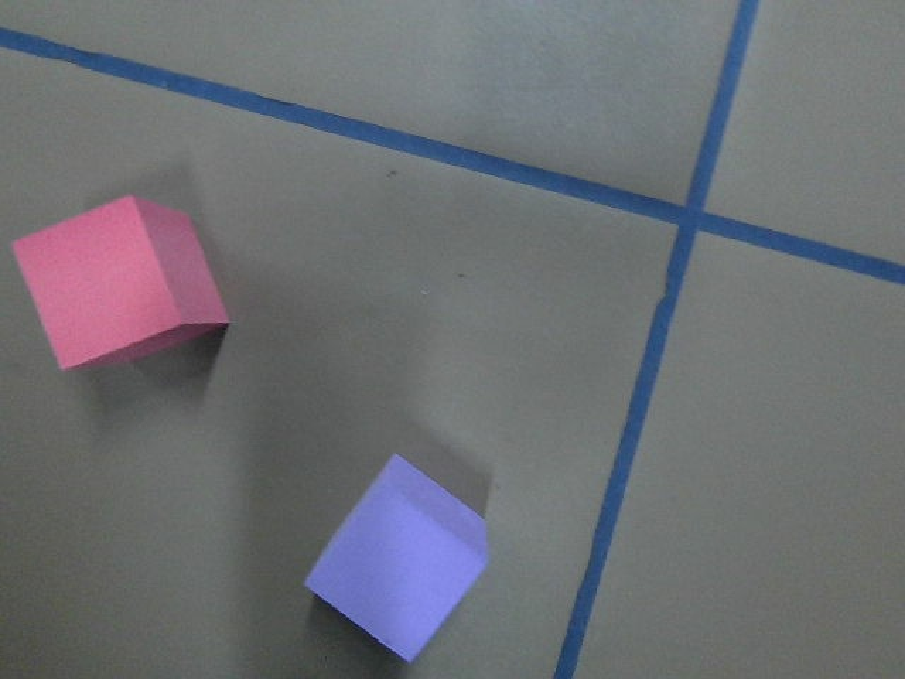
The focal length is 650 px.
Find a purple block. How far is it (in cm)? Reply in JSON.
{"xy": [400, 575], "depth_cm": 28.9}
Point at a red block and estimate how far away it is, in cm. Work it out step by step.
Location: (119, 282)
Opposite edges: (38, 313), (203, 250)
Size in the image = √((203 − 38)² + (313 − 250)²) = 177 px
Actual size ≈ 8.3 cm
Depth = focal length × actual size ÷ size in the image = 650 × 8.3 ÷ 177 = 30.5 cm
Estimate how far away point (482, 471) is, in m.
0.354
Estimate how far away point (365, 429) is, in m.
0.354
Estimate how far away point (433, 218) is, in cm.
34.9
